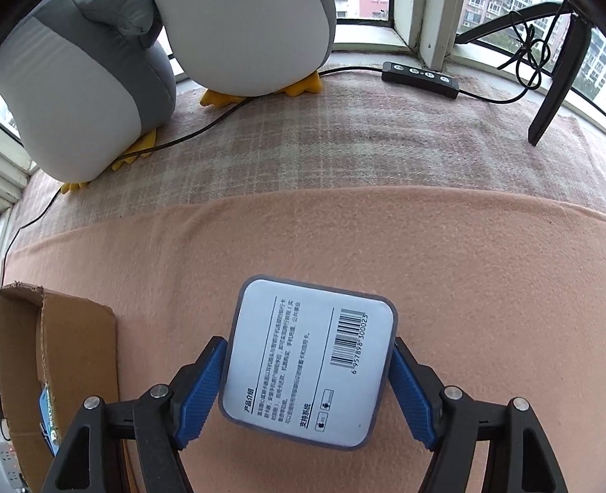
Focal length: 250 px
closest to lens, the surface at (235, 89) or the surface at (506, 274): The surface at (506, 274)
closest to lens, the surface at (255, 71) or the surface at (330, 311): The surface at (330, 311)
closest to lens, the surface at (497, 290) or the surface at (177, 395): The surface at (177, 395)
the surface at (495, 263) camera depth: 4.7 inches
real distance the surface at (495, 263) to the surface at (330, 311): 4.2 inches
